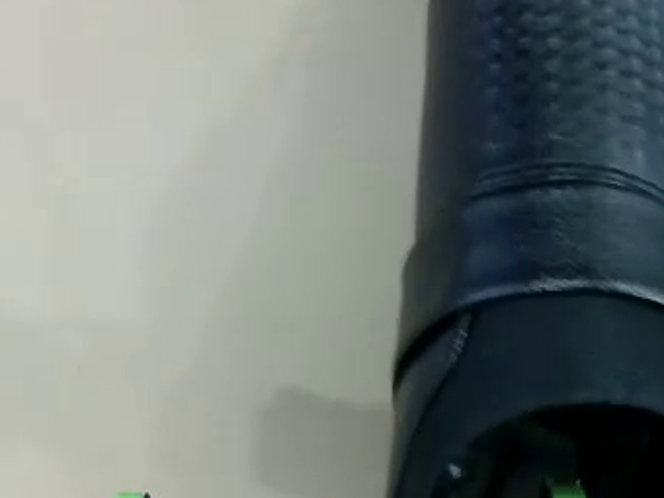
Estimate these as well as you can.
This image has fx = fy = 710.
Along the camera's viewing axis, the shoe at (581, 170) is 12.6 centimeters out.
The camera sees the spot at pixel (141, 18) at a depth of 20.4 centimeters.
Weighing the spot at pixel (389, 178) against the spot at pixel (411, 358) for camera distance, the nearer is the spot at pixel (411, 358).
